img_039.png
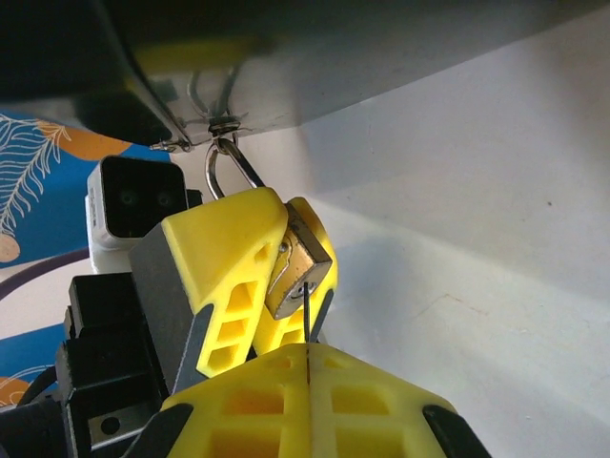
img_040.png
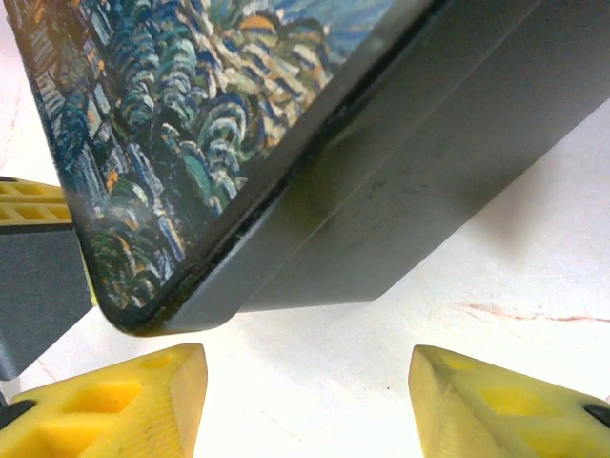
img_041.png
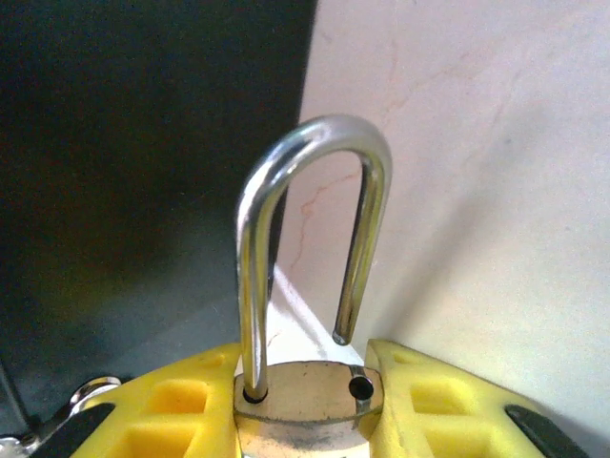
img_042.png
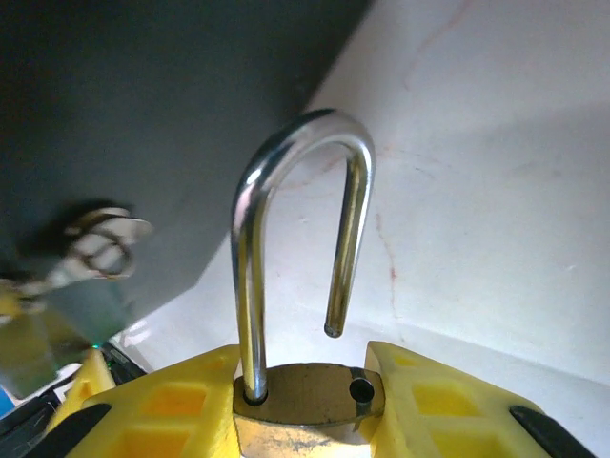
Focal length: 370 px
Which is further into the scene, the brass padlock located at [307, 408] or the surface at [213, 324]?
surface at [213, 324]
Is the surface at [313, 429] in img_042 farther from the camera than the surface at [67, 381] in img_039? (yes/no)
no
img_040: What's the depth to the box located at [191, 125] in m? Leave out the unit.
0.054
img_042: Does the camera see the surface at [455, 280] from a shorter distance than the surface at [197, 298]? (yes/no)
yes
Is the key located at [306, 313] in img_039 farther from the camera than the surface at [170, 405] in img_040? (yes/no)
yes
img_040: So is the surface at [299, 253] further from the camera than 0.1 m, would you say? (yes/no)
no
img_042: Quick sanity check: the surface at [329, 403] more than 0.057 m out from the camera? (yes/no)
yes
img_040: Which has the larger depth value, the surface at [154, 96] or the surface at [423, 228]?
surface at [423, 228]
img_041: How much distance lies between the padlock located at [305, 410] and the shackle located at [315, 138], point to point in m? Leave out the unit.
0.050
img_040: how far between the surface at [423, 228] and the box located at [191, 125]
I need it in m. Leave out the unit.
0.063
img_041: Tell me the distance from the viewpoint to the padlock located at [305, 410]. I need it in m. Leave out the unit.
0.069
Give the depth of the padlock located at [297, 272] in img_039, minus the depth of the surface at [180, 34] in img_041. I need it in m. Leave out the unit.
0.046
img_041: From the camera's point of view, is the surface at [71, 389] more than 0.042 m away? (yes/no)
yes
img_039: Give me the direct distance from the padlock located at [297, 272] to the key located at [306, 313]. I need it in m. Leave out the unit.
0.020
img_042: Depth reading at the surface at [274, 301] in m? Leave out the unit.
0.153
